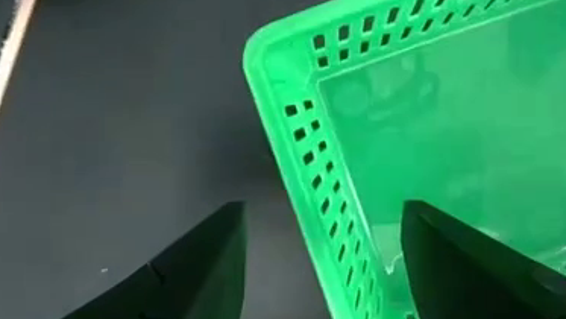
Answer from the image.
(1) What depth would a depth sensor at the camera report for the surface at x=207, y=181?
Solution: 7 in.
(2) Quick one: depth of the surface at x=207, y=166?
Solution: 7 in.
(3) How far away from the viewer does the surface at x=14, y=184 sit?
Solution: 8 in.
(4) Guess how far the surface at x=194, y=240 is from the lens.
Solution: 3 in.
